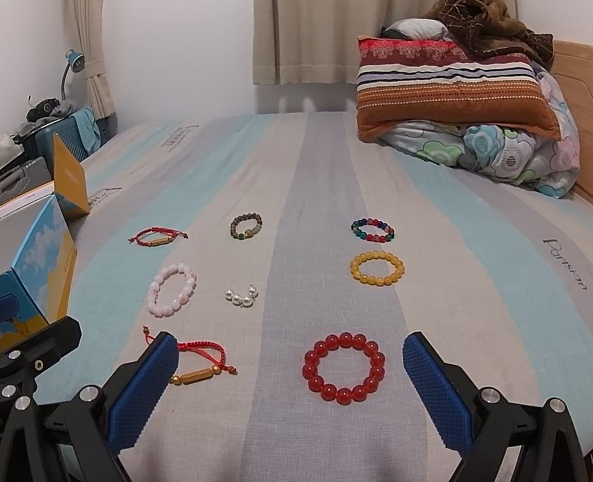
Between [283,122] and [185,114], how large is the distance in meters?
0.555

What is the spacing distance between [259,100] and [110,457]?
137.2 cm

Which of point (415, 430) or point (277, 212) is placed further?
point (277, 212)

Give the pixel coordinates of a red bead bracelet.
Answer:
(345, 369)

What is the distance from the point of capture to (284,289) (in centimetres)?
31.5

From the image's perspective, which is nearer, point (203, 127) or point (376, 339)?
point (376, 339)

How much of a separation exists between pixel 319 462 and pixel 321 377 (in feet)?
0.251

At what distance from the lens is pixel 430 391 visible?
0.080 m

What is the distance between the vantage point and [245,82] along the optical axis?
114.5 centimetres

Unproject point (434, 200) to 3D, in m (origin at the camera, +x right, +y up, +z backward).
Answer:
(0.285, 0.088, -0.521)

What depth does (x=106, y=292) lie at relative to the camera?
30.8 centimetres

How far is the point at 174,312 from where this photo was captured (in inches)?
11.17

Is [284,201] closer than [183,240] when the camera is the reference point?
No

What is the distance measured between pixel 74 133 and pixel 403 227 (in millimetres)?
1429

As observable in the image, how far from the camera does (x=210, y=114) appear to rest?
1230mm

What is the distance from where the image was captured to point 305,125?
1.022 m

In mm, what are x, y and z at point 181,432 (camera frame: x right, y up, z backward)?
(-95, -155, -174)

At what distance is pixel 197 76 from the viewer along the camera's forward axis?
1.117 metres
